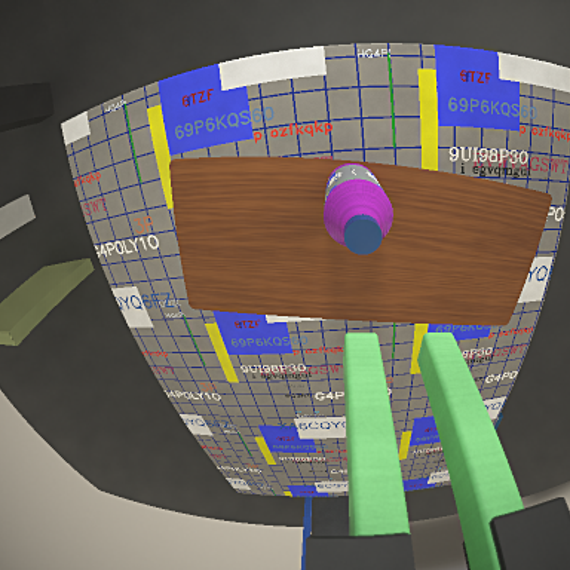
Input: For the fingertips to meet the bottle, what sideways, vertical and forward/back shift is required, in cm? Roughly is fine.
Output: Left by 1 cm; up by 2 cm; forward by 16 cm.
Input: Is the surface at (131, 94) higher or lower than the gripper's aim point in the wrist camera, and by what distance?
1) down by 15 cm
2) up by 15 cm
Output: 2
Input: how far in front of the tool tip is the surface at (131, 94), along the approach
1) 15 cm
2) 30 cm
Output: 2
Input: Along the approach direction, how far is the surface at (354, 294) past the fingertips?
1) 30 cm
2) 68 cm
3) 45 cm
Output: 1
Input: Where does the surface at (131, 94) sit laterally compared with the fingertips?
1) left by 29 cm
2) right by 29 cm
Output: 1
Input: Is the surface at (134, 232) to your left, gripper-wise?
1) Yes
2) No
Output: 1
